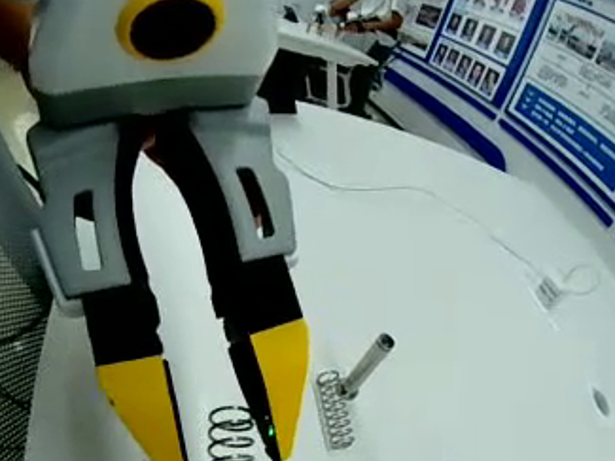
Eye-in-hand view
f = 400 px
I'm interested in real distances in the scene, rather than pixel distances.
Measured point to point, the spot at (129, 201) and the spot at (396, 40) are 112 inches apart.
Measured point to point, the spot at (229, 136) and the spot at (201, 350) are 6 inches apart.
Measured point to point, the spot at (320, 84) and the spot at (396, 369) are 90 inches apart.
